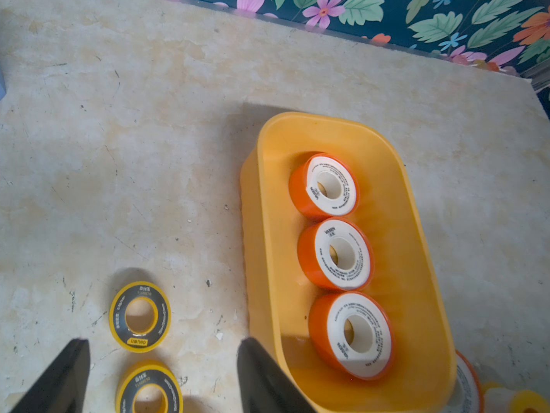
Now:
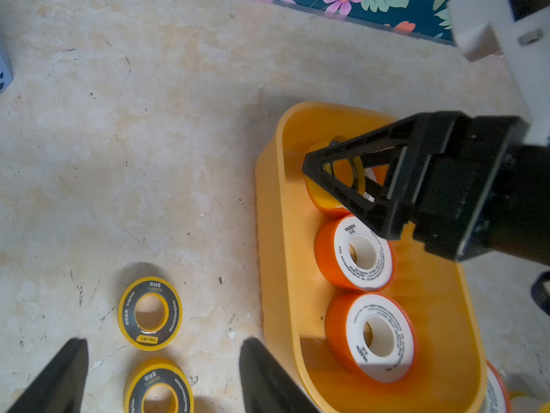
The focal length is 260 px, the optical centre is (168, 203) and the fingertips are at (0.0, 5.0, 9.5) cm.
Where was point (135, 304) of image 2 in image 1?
[126, 308]
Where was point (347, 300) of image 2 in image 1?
[328, 299]
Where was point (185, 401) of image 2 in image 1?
[175, 401]
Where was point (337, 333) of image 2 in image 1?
[319, 332]
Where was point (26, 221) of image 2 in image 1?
[19, 230]
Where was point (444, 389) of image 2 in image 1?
[419, 381]
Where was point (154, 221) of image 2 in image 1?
[143, 227]
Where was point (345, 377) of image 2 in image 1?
[327, 373]
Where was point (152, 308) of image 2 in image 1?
[142, 311]
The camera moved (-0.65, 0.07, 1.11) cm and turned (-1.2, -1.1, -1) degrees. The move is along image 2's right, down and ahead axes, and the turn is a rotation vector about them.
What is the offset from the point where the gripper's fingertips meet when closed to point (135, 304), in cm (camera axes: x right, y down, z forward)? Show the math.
Match in image 1: (126, 308)
Lens distortion: small
Corrected for the turn = (126, 308) rotated by (1.2, 1.1, 1) degrees = (130, 301)
Shift in x = 130 - 135 = -5 px, too small to triangulate
Depth by eye ≈ 21.5 cm
Right of the camera ≈ -2.7 cm
Down from the camera ≈ 7.8 cm
Offset = (right, down, depth) - fingertips = (-2.7, 7.8, 21.5) - (0.0, 5.0, 9.5) = (-2.7, 2.8, 12.0) cm
If I closed now, would that point be between the fingertips? no
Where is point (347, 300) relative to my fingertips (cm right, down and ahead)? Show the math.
Match in image 1: (328, 299)
Lens distortion: small
Corrected for the turn = (328, 299) rotated by (1.2, 1.1, 1) degrees = (332, 297)
Shift in x = 332 - 347 = -15 px
Pixels from centre = 332 - 168 = 164 px
Depth = (focal length × move right - pixels from centre × move ahead) / shift = (260 × (-0.65) - 164 × 1.11) / (-15) = (-169 - 182.04) / (-15) = -351.04 / (-15) = 23.4 cm
Right of the camera ≈ 16.2 cm
Down from the camera ≈ 8.2 cm
Offset = (right, down, depth) - fingertips = (16.2, 8.2, 23.4) - (0.0, 5.0, 9.5) = (16.2, 3.2, 13.9) cm
If I closed now, would that point be between the fingertips? no
